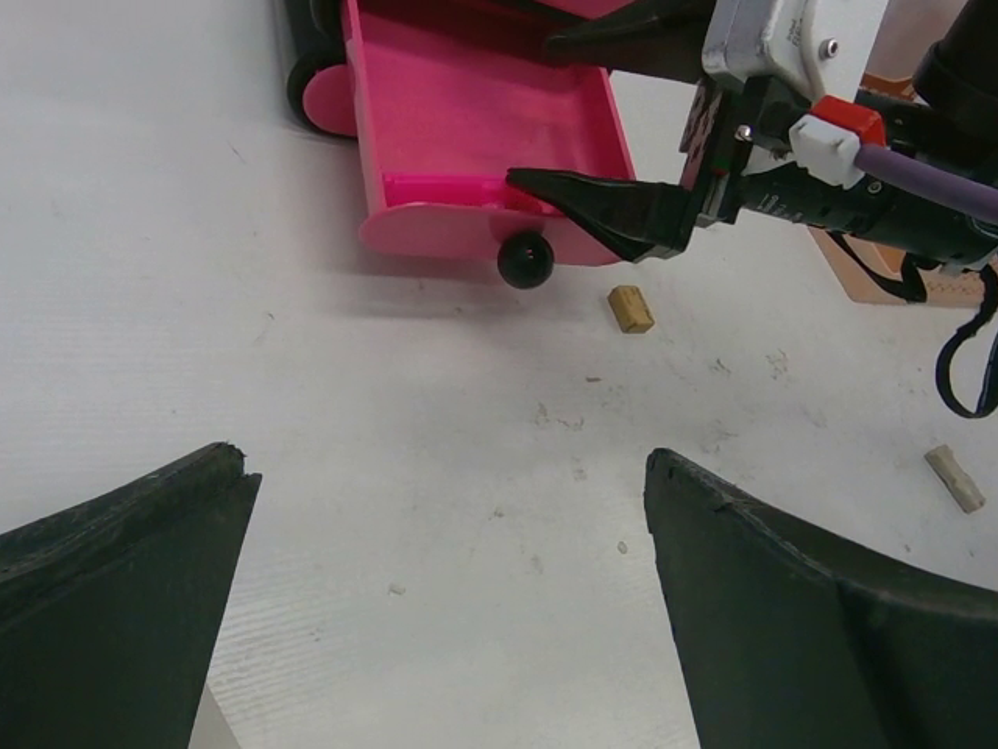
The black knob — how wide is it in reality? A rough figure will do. 3 centimeters
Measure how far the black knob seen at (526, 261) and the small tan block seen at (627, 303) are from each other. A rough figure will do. 14 centimeters
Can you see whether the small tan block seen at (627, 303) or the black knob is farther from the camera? The small tan block
